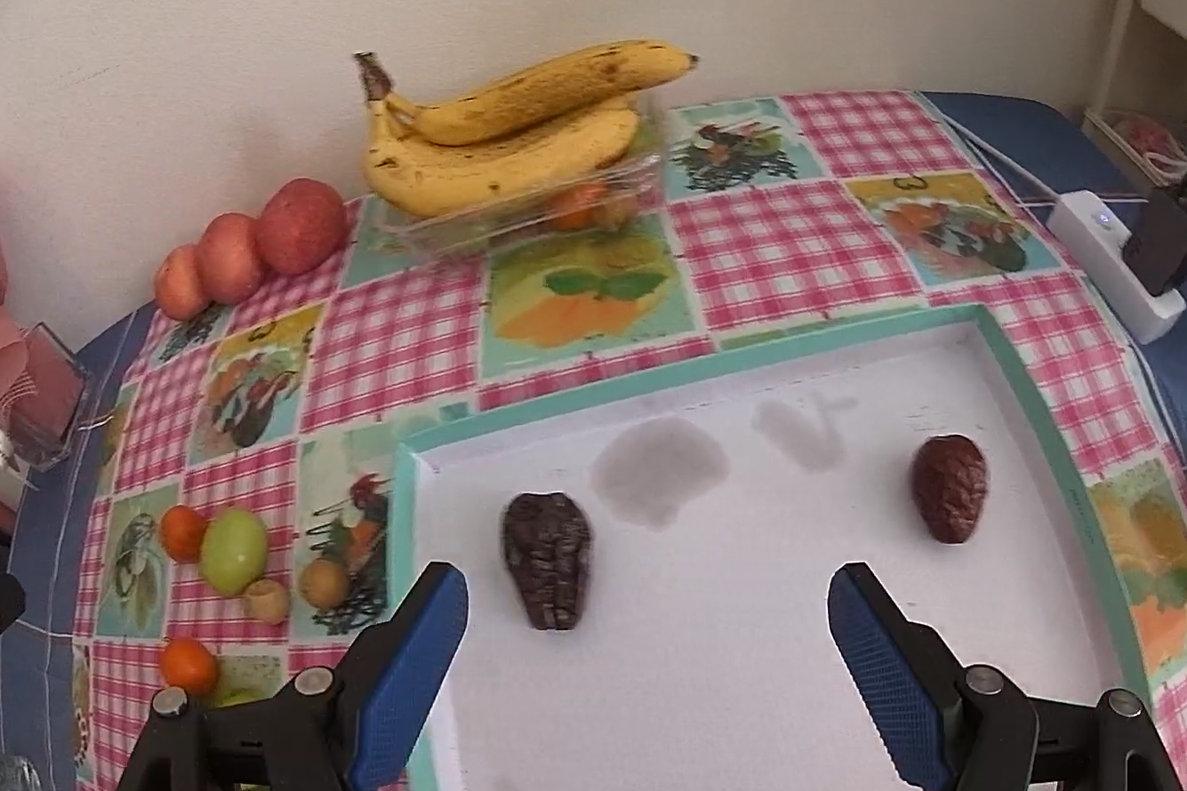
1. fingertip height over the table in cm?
8.1 centimeters
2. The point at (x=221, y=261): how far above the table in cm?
4.8 centimeters
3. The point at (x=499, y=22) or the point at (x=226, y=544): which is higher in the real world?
the point at (x=499, y=22)
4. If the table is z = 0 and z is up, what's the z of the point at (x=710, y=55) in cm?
4.7 centimeters
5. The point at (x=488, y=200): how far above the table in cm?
5.3 centimeters
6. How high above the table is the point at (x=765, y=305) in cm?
0.0 centimeters
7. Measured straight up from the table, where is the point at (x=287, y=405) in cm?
0.0 centimeters
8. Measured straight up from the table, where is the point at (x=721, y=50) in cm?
5.1 centimeters
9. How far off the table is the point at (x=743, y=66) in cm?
3.3 centimeters
